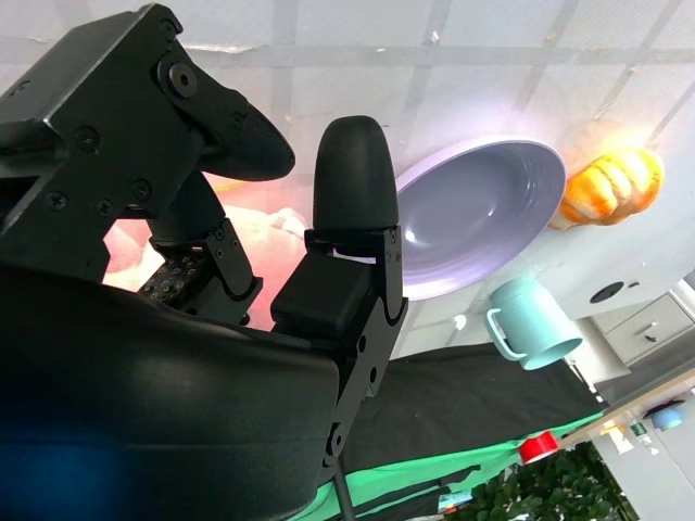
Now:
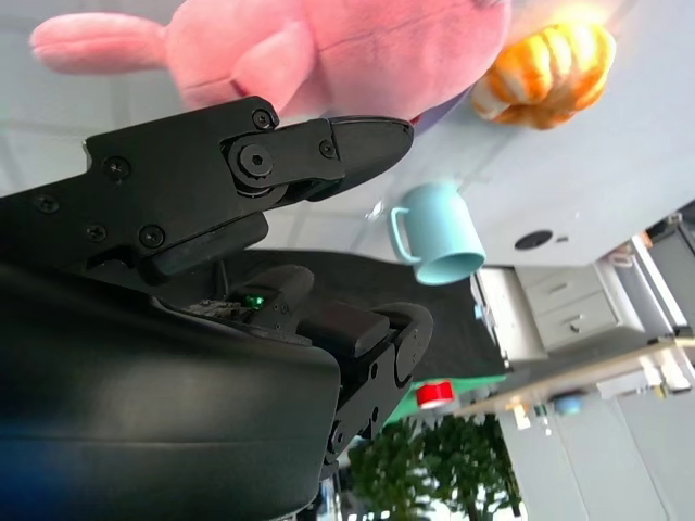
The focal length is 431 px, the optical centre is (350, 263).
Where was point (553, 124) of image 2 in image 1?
[617, 221]
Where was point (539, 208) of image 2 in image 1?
[608, 269]
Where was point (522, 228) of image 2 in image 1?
[595, 287]
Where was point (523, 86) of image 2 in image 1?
[593, 210]
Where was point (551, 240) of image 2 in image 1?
[622, 288]
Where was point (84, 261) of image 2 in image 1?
on the gripper
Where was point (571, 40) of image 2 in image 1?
[626, 169]
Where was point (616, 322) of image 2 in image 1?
[693, 324]
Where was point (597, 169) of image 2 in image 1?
[656, 228]
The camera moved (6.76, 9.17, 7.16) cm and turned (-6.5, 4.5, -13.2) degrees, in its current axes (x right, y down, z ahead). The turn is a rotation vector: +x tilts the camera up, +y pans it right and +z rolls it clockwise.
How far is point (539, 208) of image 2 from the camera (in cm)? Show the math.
In image 1: (608, 269)
Lens distortion: small
Corrected for the turn = (608, 269) rotated by (6.5, -4.5, 13.2) degrees = (561, 274)
Disparity in y = 274 - 208 = 66 px
Pixels from centre = 274 - 263 = 11 px
Depth = (focal length × move down - pixels from centre × move ahead) / disparity = (431 × 9.17 - 11 × 7.16) / 66 = (3952.27 - 78.76) / 66 = 3873.51 / 66 = 58.7 cm
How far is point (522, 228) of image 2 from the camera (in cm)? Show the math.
In image 1: (595, 287)
Lens distortion: small
Corrected for the turn = (595, 287) rotated by (6.5, -4.5, 13.2) degrees = (545, 288)
Disparity in y = 288 - 228 = 60 px
Pixels from centre = 288 - 263 = 25 px
Depth = (focal length × move down - pixels from centre × move ahead) / disparity = (431 × 9.17 - 25 × 7.16) / 60 = (3952.27 - 179) / 60 = 3773.27 / 60 = 62.9 cm
